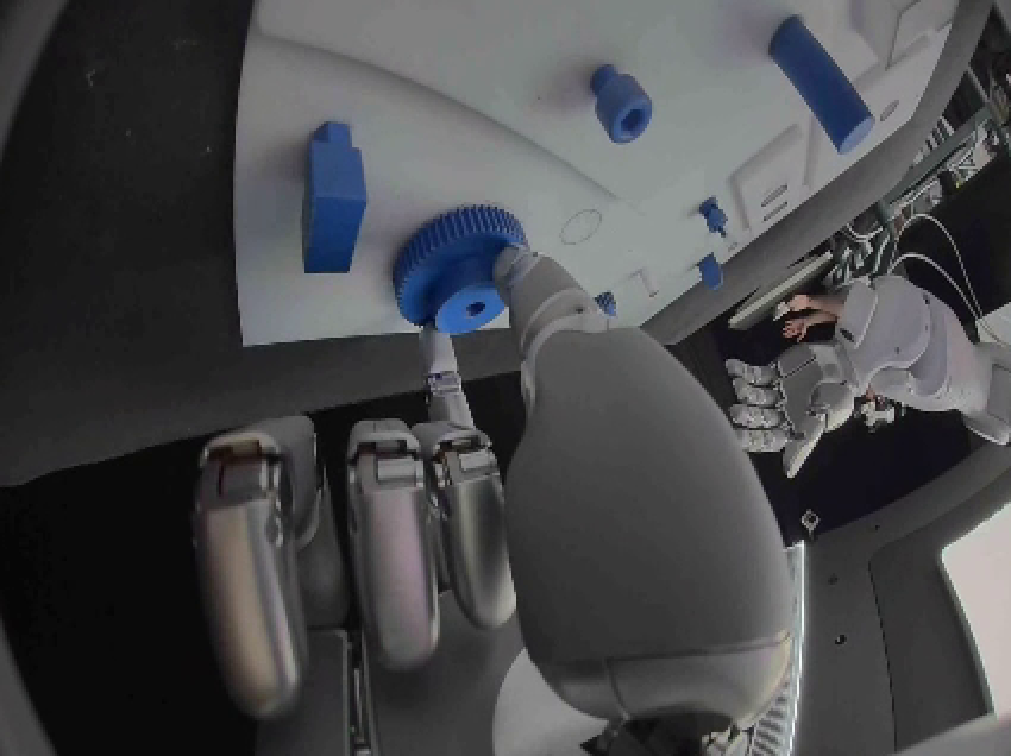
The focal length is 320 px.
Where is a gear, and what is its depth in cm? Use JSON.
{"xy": [455, 265], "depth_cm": 12.1}
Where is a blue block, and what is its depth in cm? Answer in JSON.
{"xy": [329, 193], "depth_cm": 5.7}
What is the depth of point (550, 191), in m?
0.12
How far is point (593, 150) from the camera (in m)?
0.09
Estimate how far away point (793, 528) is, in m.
2.28
